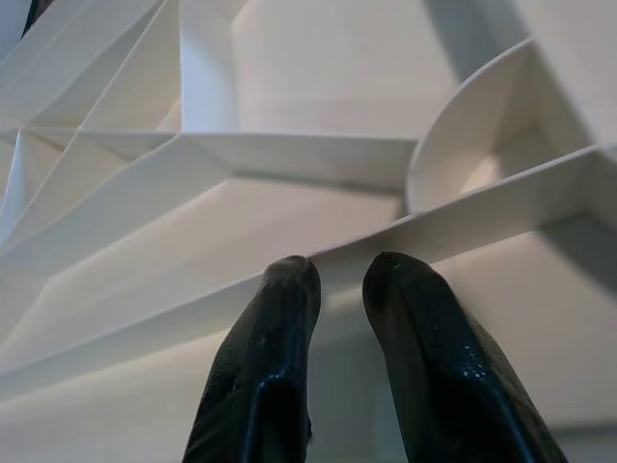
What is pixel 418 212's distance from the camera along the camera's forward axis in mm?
93

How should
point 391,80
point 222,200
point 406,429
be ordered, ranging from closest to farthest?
1. point 406,429
2. point 391,80
3. point 222,200

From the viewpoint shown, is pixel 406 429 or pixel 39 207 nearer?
pixel 406 429

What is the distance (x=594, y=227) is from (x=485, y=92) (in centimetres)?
4.1

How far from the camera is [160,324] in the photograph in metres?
0.150

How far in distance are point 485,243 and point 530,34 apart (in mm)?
50

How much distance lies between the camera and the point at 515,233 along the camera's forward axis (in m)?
0.102

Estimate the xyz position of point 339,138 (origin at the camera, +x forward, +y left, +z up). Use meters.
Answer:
(0.116, -0.008, 0.028)

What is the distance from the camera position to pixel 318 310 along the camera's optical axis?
9.3cm

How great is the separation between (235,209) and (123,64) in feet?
0.327

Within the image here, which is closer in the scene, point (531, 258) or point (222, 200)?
point (531, 258)

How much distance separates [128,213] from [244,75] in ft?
0.292

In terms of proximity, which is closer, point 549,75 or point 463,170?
point 549,75

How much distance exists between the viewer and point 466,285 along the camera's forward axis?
4.10 inches

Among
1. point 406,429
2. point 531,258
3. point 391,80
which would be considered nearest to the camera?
point 406,429

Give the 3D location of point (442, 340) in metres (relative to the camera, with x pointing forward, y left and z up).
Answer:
(0.064, -0.021, -0.018)

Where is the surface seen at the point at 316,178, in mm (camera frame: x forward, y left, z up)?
(148, -2, 20)

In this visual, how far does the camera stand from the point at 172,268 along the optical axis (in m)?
0.180

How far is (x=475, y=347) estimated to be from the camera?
63 mm

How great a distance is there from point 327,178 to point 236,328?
0.274 feet

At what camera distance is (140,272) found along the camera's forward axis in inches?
7.62

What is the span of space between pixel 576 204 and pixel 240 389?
84 millimetres

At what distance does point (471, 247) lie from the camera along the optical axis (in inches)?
4.18
